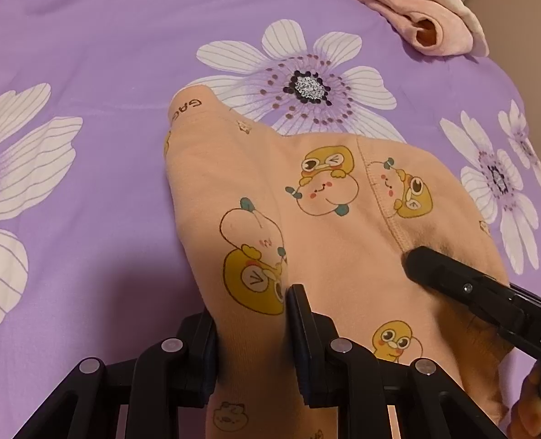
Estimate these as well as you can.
Q1. Give me the depth of the peach-coloured garment at x=336, y=219. In inches, please. Just the number.
A1. 5.9

Q2. Estimate how far from the lens the purple bedsheet at x=90, y=46 is. In inches, please. Just the number.
A2. 8.0

Q3. Tell me the distance from the viewpoint to the folded pale pink garment at x=422, y=10. In inches, please. Just the number.
A3. 11.2

